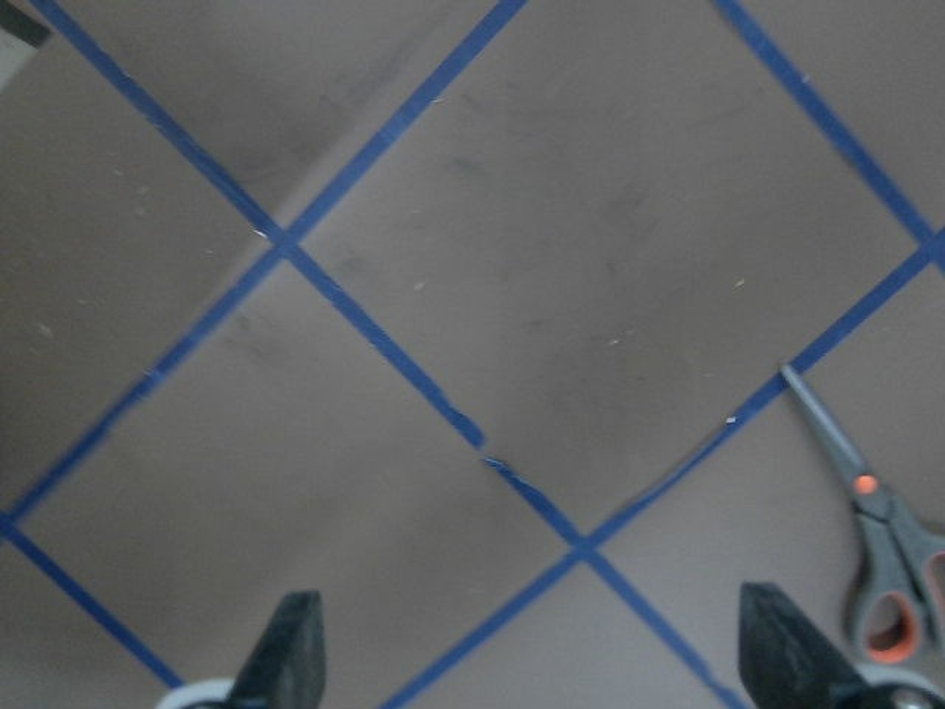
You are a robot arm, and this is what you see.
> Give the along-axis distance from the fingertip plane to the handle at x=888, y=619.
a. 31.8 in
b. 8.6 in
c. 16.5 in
b.
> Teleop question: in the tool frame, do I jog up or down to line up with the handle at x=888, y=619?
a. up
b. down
b.
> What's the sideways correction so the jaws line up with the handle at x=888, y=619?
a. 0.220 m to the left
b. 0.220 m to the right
b.
